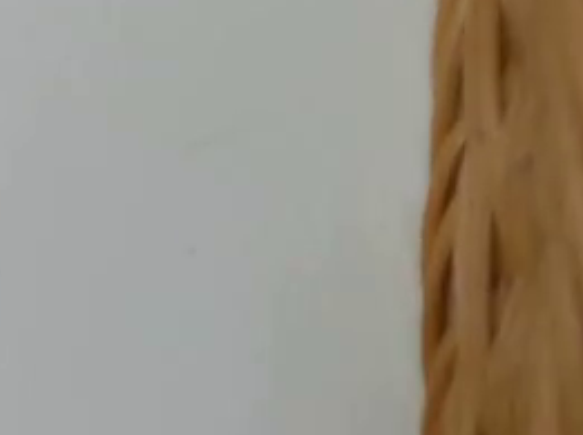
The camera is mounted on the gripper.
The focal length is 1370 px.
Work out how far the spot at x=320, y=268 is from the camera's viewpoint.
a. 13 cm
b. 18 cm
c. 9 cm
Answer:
b
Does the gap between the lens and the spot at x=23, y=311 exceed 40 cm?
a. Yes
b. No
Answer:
b
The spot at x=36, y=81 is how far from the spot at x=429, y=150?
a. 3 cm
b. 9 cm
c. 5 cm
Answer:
c
